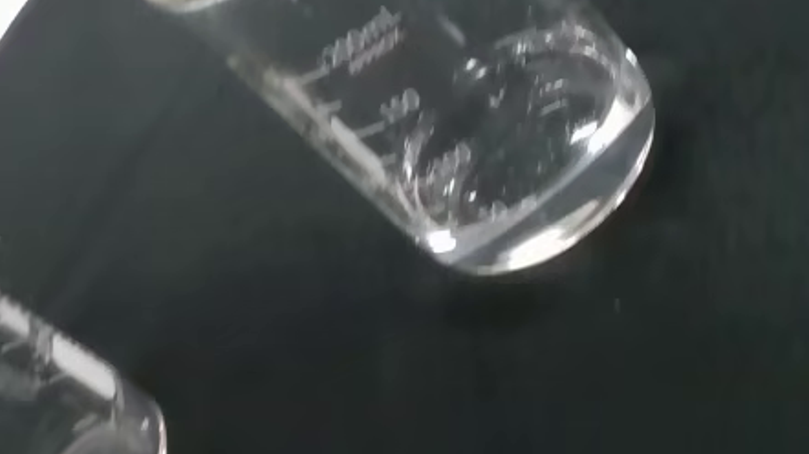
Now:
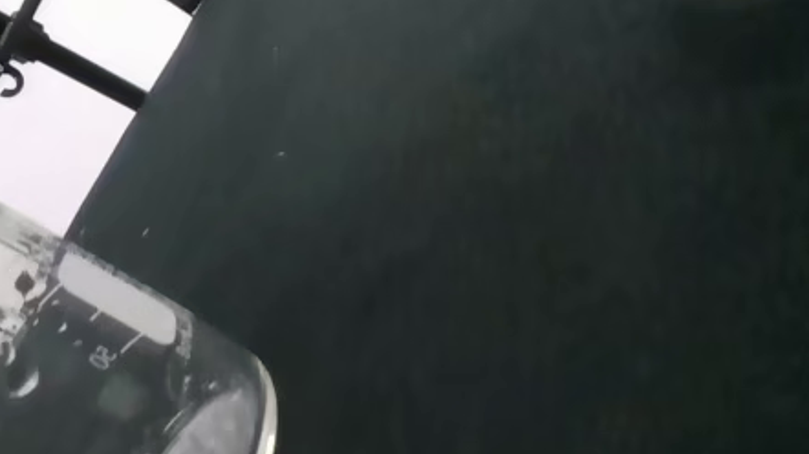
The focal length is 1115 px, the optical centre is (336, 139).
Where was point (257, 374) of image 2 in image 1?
[154, 413]
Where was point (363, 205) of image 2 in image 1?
[222, 302]
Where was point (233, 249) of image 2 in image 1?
[105, 294]
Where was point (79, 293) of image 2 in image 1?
[62, 364]
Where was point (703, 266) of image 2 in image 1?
[427, 419]
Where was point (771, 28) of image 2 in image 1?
[473, 295]
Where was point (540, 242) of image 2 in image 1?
[345, 375]
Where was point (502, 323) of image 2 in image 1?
[321, 418]
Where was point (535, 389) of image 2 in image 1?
out of view
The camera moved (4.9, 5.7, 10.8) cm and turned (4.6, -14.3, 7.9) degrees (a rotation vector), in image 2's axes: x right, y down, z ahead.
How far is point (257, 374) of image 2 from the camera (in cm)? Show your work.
Same point in image 1: (154, 413)
Lens distortion: small
Corrected for the turn = (154, 413) rotated by (-4.6, 14.3, -7.9) degrees = (479, 512)
Shift in x = 479 - 257 = 222 px
Pixels from centre = 479 - 336 = 143 px
Depth = (focal length × move right - pixels from centre × move ahead) / shift = (1115 × 4.9 - 143 × 10.8) / 222 = (5463.5 - 1544.4) / 222 = 3919.1 / 222 = 17.7 cm
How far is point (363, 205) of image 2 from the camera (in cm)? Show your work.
Same point in image 1: (222, 302)
Lens distortion: small
Corrected for the turn = (222, 302) rotated by (-4.6, 14.3, -7.9) degrees = (532, 392)
Shift in y = 392 - 205 = 187 px
Pixels from centre = 392 - 139 = 253 px
Depth = (focal length × move down - pixels from centre × move ahead) / shift = (1115 × 5.7 - 253 × 10.8) / 187 = (6355.5 - 2732.4) / 187 = 3623.1 / 187 = 19.4 cm
